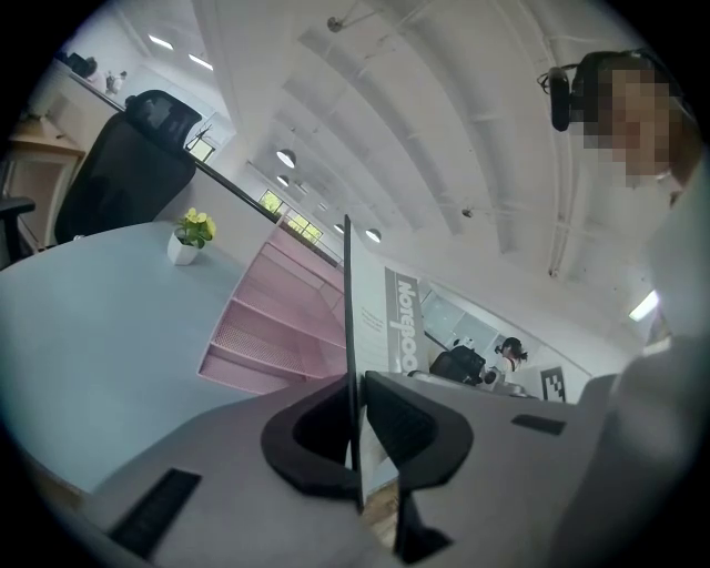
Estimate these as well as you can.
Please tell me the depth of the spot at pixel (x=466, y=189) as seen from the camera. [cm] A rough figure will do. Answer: Roughly 248 cm.
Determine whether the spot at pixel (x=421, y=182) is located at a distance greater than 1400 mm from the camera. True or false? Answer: True.
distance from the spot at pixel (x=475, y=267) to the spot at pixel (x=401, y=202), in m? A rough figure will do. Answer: That's roughly 2.46 m.
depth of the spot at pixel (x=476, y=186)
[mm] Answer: Looks like 2259 mm.
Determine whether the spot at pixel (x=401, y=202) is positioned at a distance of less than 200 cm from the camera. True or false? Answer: False.
